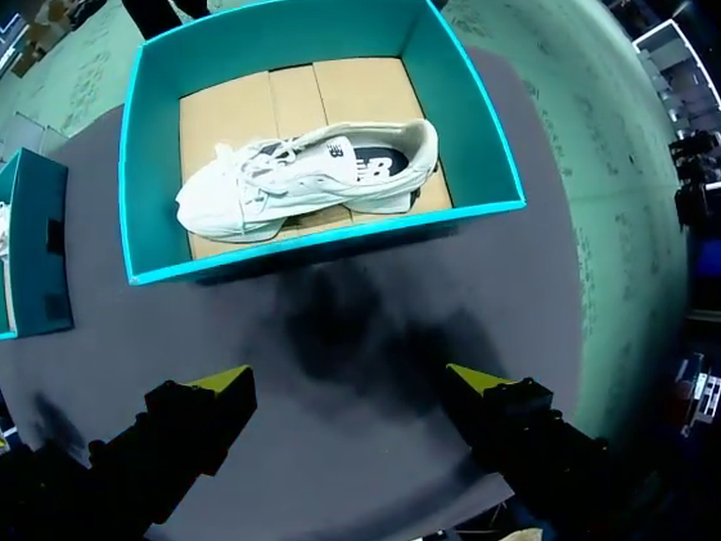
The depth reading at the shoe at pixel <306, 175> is 0.217 metres.
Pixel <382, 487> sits 0.343 metres from the camera.
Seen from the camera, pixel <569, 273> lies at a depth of 0.403 metres.
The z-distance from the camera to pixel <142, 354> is 0.289 metres.
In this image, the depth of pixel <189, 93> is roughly 0.285 metres.
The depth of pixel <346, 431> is 0.335 metres.
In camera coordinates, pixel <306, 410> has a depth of 0.327 metres.
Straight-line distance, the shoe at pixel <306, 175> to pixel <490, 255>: 0.287 metres.
